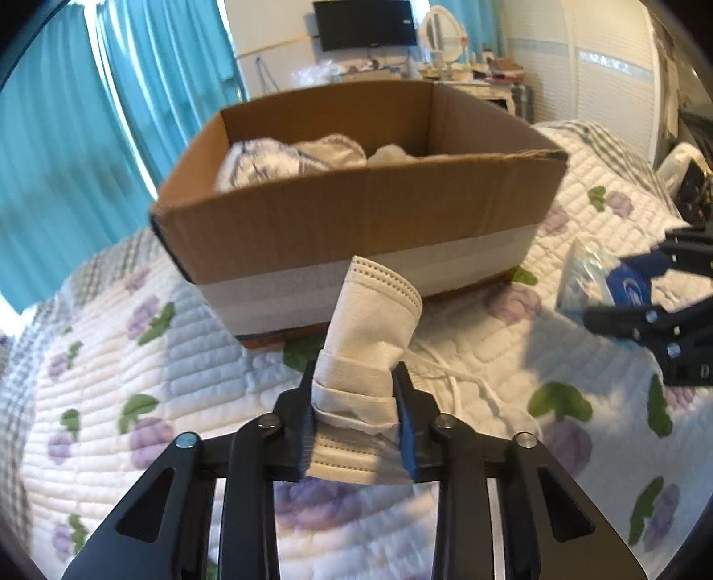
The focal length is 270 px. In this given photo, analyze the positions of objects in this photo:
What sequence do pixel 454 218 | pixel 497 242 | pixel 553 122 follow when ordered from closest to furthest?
pixel 454 218, pixel 497 242, pixel 553 122

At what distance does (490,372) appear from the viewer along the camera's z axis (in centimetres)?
14.3

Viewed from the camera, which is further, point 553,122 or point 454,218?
point 553,122

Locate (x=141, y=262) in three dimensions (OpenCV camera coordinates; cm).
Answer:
(-25.6, -4.5, 25.7)

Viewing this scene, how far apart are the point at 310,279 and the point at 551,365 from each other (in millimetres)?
153

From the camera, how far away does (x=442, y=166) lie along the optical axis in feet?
0.30

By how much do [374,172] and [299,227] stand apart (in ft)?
0.11

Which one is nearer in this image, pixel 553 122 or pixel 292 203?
pixel 292 203

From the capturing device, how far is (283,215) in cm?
9.3

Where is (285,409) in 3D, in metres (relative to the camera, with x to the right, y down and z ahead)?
(-0.022, 0.036, 0.083)

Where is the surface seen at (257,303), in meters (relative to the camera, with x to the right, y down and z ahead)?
(-0.046, 0.001, 0.126)

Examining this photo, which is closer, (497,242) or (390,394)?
(390,394)

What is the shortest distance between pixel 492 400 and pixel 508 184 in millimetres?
113

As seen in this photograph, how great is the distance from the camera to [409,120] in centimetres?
23.4

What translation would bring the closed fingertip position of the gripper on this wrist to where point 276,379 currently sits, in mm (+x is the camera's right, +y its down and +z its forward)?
(-44, 11, 21)

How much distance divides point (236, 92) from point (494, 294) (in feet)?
6.78

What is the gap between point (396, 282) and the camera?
9.2 cm

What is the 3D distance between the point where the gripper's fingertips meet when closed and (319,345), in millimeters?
40

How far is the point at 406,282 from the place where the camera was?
94 millimetres

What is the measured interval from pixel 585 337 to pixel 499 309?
0.07m

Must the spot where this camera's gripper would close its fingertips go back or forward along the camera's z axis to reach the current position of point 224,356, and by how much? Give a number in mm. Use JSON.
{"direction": "forward", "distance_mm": 33}

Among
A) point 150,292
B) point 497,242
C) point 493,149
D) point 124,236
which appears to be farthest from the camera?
point 124,236

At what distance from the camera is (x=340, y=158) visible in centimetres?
21.6

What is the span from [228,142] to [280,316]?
0.18 meters

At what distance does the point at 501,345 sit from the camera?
0.15 meters

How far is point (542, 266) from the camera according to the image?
0.18 m

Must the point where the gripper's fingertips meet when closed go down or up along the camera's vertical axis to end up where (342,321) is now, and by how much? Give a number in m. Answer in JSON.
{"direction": "up", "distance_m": 0.028}
